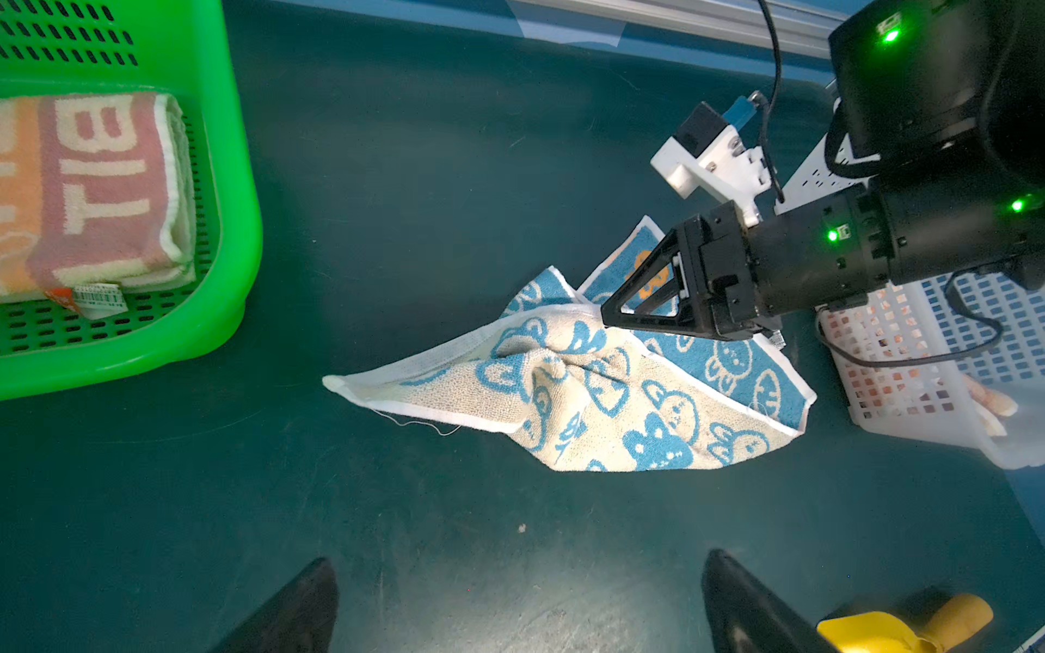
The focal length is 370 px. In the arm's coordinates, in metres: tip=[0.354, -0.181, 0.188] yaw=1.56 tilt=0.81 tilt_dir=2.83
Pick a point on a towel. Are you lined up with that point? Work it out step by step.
Towel: at (96, 173)
Where the gripper would land if lowered straight down: (437, 500)
Offset right in the image: about -0.222 m
Offset up in the image: about 0.187 m
Image right, in the arm's axes = (cos(yaw), sin(yaw)) = (cos(1.56), sin(1.56)) = (0.011, 1.000)
Image up, in the arm's axes = (-sin(yaw), cos(yaw)) = (-1.000, 0.011)
Move = offset right * image right + offset up * image up = -0.222 * (0.011, 1.000) + 0.187 * (-1.000, 0.011) = (-0.189, -0.220) m
Target = tip + move = (0.354, -0.181) + (-0.189, -0.220) = (0.165, -0.401) m
Distance to move = sqrt((-0.189)^2 + (-0.220)^2) = 0.290 m
Lined up (within 0.02 m)? 0.290 >= 0.02, so no
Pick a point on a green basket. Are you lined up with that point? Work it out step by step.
Green basket: at (110, 46)
Where the gripper would land if lowered straight down: (437, 500)
Offset right in the image: about -0.230 m
Offset up in the image: about 0.271 m
Image right, in the arm's axes = (cos(yaw), sin(yaw)) = (cos(1.56), sin(1.56)) = (0.011, 1.000)
Image up, in the arm's axes = (-sin(yaw), cos(yaw)) = (-1.000, 0.011)
Move = offset right * image right + offset up * image up = -0.230 * (0.011, 1.000) + 0.271 * (-1.000, 0.011) = (-0.274, -0.227) m
Target = tip + move = (0.354, -0.181) + (-0.274, -0.227) = (0.080, -0.408) m
Distance to move = sqrt((-0.274)^2 + (-0.227)^2) = 0.356 m
Lined up (within 0.02 m)? 0.356 >= 0.02, so no
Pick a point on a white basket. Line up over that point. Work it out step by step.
White basket: at (905, 402)
Where the gripper would land if lowered straight down: (437, 500)
Offset right in the image: about 0.418 m
Offset up in the image: about 0.073 m
Image right, in the arm's axes = (cos(yaw), sin(yaw)) = (cos(1.56), sin(1.56)) = (0.011, 1.000)
Image up, in the arm's axes = (-sin(yaw), cos(yaw)) = (-1.000, 0.011)
Move = offset right * image right + offset up * image up = 0.418 * (0.011, 1.000) + 0.073 * (-1.000, 0.011) = (-0.068, 0.419) m
Target = tip + move = (0.354, -0.181) + (-0.068, 0.419) = (0.286, 0.238) m
Distance to move = sqrt((-0.068)^2 + 0.419^2) = 0.424 m
Lined up to begin with (within 0.02 m)? 0.424 >= 0.02, so no
